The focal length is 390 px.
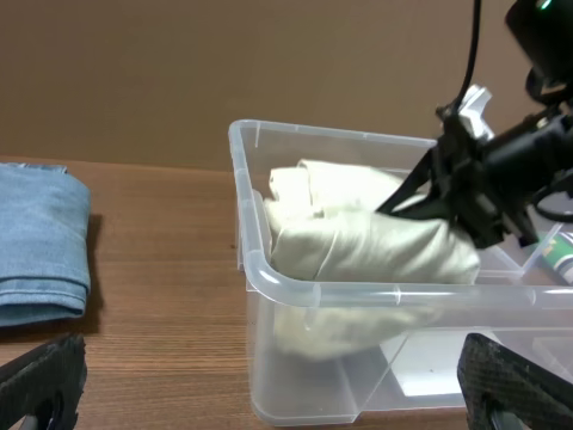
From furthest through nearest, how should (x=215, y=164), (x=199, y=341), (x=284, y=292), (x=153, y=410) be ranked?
(x=215, y=164)
(x=199, y=341)
(x=153, y=410)
(x=284, y=292)

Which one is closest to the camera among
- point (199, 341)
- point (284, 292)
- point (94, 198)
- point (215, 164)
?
point (284, 292)

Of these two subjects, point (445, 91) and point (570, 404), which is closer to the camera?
point (570, 404)

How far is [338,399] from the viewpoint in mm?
251

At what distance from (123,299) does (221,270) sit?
0.327 feet

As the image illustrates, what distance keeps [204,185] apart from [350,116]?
24.3 centimetres

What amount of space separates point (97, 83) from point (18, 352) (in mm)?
372

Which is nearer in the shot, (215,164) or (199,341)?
(199,341)

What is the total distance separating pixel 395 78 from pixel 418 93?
0.152 ft

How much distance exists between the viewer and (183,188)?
1.794 feet

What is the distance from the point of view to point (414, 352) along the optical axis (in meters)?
0.232

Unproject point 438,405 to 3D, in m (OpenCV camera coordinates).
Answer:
(0.112, 0.140, 0.285)

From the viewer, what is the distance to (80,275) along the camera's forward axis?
31.7 cm

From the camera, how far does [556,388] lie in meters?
0.067

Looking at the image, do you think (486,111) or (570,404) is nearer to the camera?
(570,404)

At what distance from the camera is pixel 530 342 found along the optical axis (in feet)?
0.809

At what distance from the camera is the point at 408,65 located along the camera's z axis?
56.3 centimetres

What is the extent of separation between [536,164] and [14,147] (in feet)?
2.066

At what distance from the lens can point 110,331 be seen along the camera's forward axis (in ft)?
1.020

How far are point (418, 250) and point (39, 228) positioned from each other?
1.041 ft

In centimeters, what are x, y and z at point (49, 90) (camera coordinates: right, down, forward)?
(-32.0, -16.9, 51.1)

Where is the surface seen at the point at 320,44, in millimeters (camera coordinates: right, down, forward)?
(46, -232, 530)

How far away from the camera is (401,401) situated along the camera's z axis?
0.893 ft
